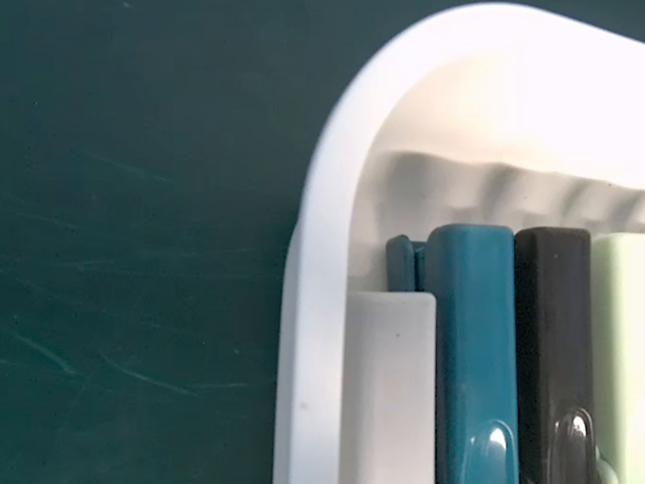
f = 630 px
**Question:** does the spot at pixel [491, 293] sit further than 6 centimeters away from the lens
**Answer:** Yep

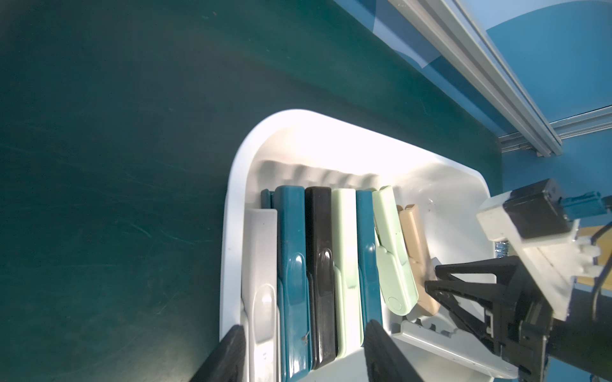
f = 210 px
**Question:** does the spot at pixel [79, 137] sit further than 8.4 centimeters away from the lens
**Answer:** Yep

